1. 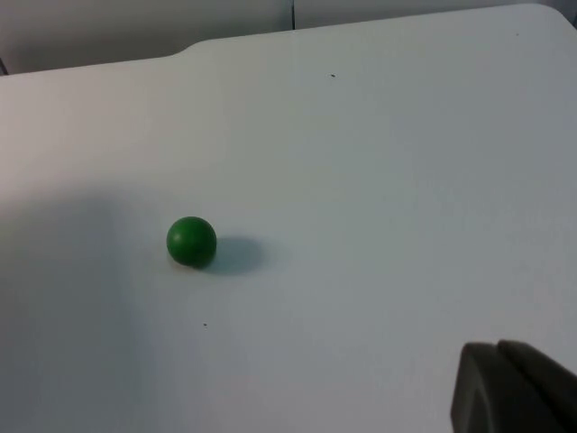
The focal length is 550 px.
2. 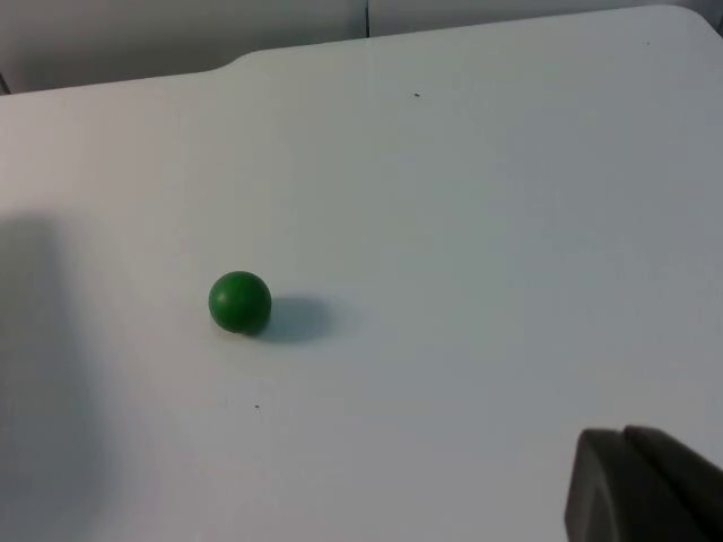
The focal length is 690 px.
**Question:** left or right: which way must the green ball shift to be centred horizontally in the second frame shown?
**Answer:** right

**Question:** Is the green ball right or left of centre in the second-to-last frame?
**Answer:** left

